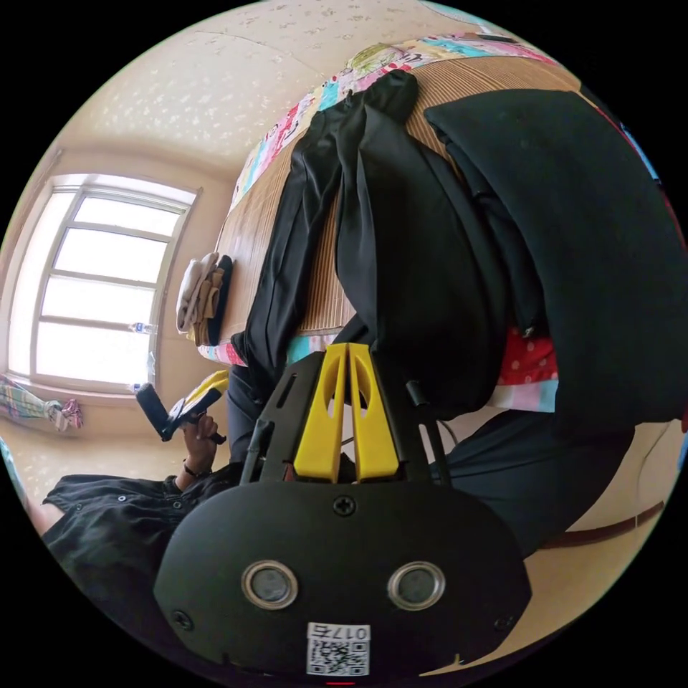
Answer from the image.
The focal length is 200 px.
**Question:** what is distance between the spot at (169,303) and the spot at (505,300)
(Unit: inches) Use a full sentence.
**Answer:** The distance of the spot at (169,303) from the spot at (505,300) is about 82.7 in.

**Question:** Judging by depth only, is the spot at (392,205) nearer to the viewer than the spot at (457,272)? Return a boolean.
**Answer:** False

**Question:** Is the spot at (305,203) nearer the camera than the spot at (505,300), or is it the reverse? Use a full sentence.
**Answer:** Of the two, the spot at (305,203) and the spot at (505,300), the one nearest the camera is the spot at (505,300).

